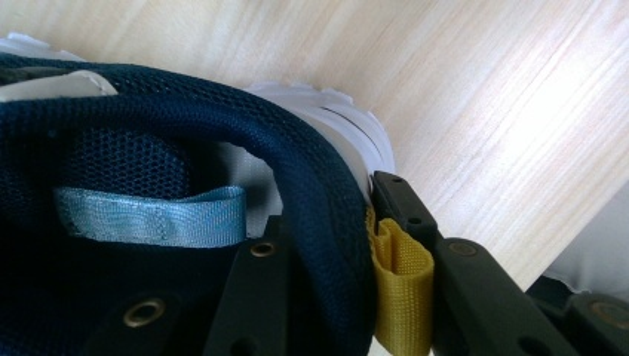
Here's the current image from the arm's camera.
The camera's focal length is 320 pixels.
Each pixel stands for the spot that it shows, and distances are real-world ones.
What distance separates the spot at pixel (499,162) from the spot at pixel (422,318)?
0.142 meters
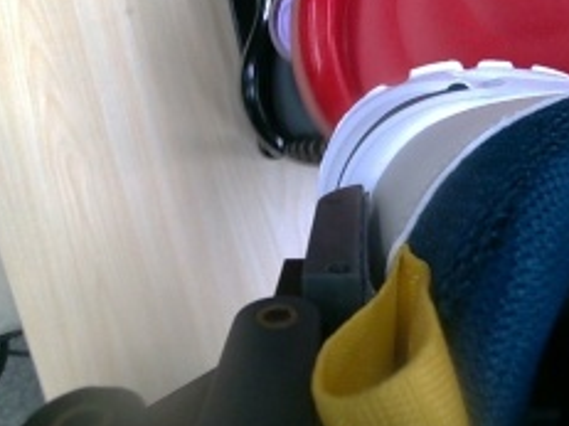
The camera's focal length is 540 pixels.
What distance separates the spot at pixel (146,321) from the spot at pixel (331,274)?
0.465 meters
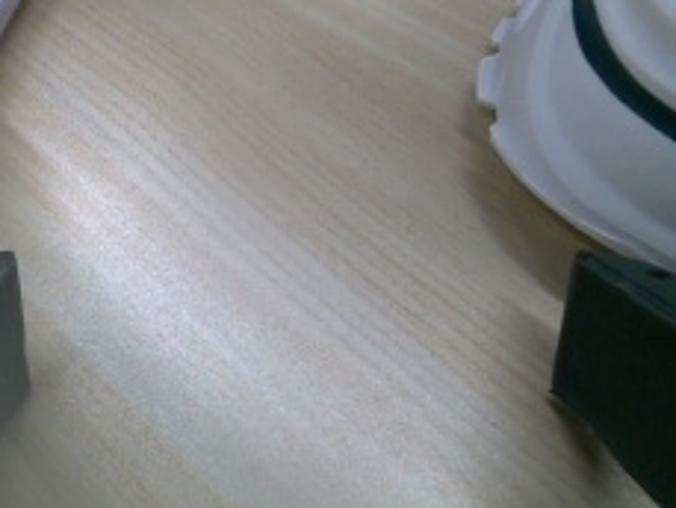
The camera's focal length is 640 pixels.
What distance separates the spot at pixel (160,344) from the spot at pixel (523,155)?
0.068 meters
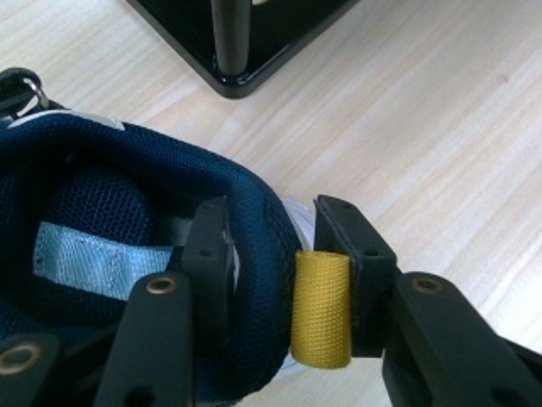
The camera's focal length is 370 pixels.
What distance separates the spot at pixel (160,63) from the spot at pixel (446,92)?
0.154 meters
